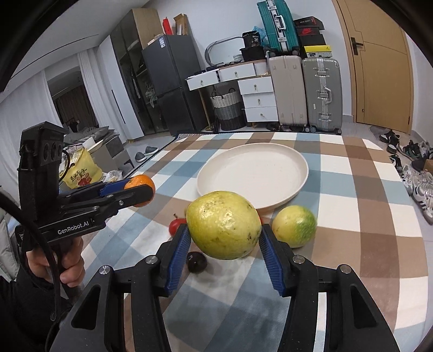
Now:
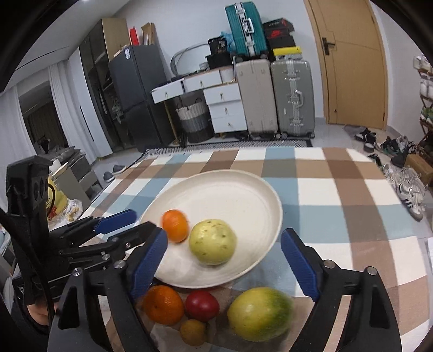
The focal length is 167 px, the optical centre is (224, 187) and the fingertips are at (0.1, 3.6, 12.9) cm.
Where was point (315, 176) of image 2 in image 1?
[335, 154]
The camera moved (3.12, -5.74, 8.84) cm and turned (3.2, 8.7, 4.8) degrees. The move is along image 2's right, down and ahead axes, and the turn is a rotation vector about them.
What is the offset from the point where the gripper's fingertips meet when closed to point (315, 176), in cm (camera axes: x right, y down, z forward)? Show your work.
Same point in image 1: (335, 154)
Lens distortion: too large to triangulate
Depth ~ 28.0 cm
Right of the camera ~ 17.2 cm
Down from the camera ~ -2.0 cm
Offset = (right, down, depth) - fingertips = (17.2, -2.0, 28.0) - (0.1, 3.6, 12.9) = (17.1, -5.6, 15.1) cm
Would the fingertips close on that exact spot? no
